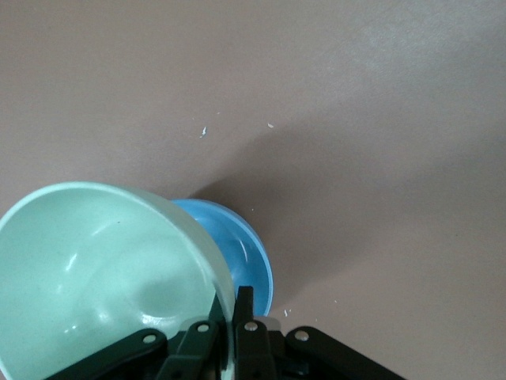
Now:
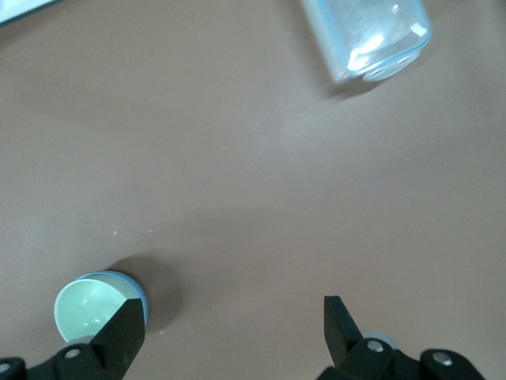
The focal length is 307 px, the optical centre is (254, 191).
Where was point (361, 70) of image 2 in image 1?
out of view
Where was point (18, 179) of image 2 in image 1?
[33, 33]
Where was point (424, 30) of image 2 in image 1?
out of view
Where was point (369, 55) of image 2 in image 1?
out of view
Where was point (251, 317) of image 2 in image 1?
[462, 300]
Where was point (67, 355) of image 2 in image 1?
on the gripper
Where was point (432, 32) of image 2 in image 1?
out of view
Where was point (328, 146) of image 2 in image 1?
out of view
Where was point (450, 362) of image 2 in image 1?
on the gripper
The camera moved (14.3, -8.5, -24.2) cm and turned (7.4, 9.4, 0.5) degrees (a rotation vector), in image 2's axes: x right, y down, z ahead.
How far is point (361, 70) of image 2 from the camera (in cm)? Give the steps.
Same point in image 1: out of view, so can't triangulate
Depth ≈ 41.6 cm
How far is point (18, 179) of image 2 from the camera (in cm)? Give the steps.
Same point in image 1: (33, 33)
Lens distortion: small
Without the rotation = (33, 33) rotated by (-7.4, -9.4, -0.5) degrees = (-38, 64)
Disparity in y = 64 - 179 = -115 px
Pixels from centre = 64 - 191 = -127 px
Depth = (focal length · move down - pixels from centre · move ahead) / disparity = (307 · (-8.5) - (-127) · (-24.2)) / (-115) = (-2609.5 - 3073.4) / (-115) = -5682.9 / (-115) = 49.4 cm
